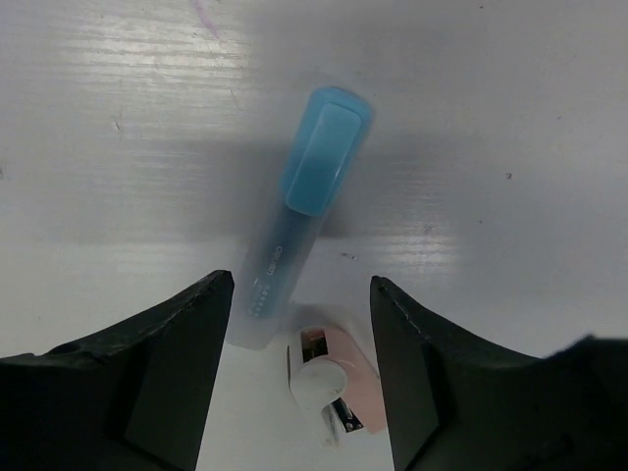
Determine if the end effector, advanced 5.9 centimeters along its pointing direction, would still be short of the blue-capped translucent highlighter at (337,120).
No.

left or right for the blue-capped translucent highlighter
Reply in plain English.
The lateral correction needed for the blue-capped translucent highlighter is to the right.

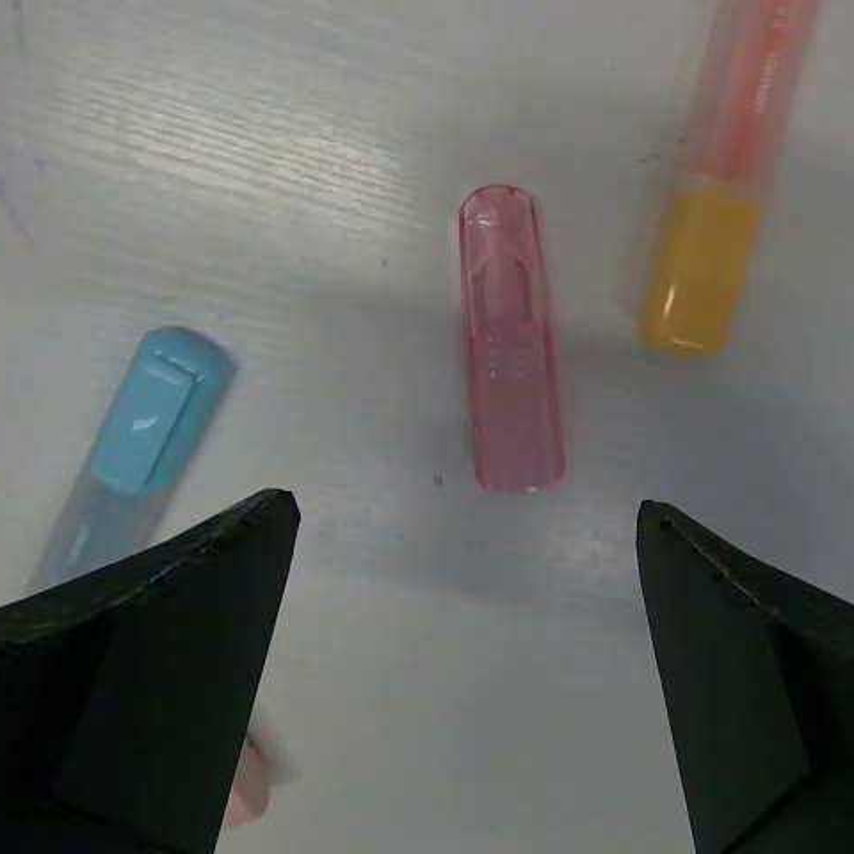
Determine if the end effector, advanced 9 centimeters along its pointing direction, would still be short of the blue-capped translucent highlighter at (178,374).
No.

left or right for the blue-capped translucent highlighter at (178,374)
Reply in plain English.
The lateral correction needed for the blue-capped translucent highlighter at (178,374) is to the left.

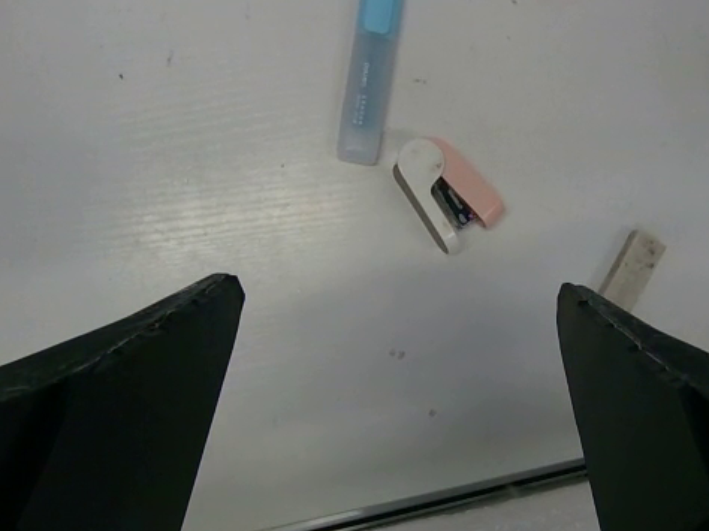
Determine if the end effector, advanced 20 centimeters along its pointing direction, would still be short of the pink mini stapler at (446,192).
No.

left or right for the pink mini stapler at (446,192)
Reply in plain English.
The lateral correction needed for the pink mini stapler at (446,192) is to the right.

